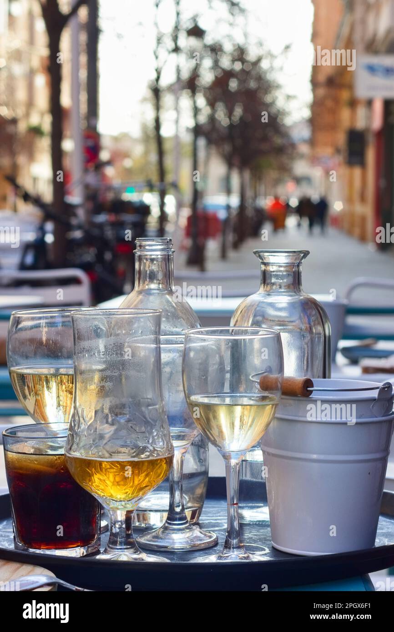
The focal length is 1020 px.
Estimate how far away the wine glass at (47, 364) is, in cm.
133.4
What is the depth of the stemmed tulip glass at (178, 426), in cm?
124.7
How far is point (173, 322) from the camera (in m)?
1.342
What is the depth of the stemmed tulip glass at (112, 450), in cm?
108.9
